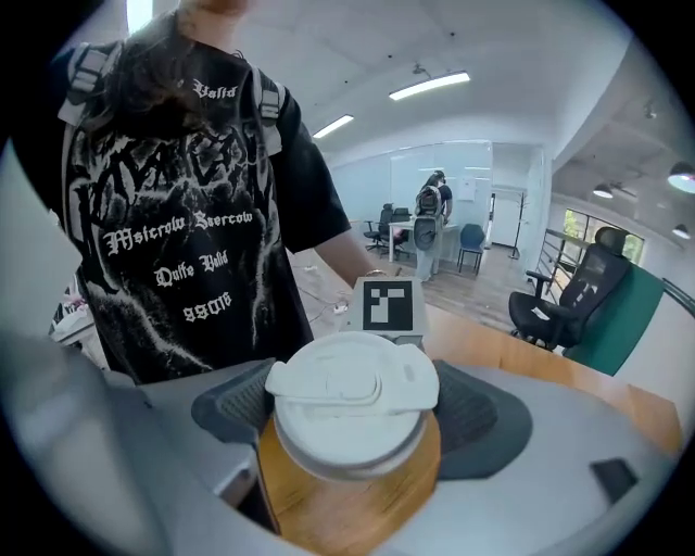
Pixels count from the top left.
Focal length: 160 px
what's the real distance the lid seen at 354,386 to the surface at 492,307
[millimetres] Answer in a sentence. The distance from the lid seen at 354,386 to the surface at 492,307 is 2336mm.
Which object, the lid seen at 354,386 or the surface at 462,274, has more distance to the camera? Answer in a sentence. Of the lid seen at 354,386 and the surface at 462,274, the one farther from the camera is the surface at 462,274.
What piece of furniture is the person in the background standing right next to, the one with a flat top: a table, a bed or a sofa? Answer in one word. Table
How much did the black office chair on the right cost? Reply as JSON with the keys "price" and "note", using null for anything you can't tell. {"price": null, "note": "The photo doesn't show what the chair cost."}
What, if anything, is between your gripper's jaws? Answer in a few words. A cup with a white lid
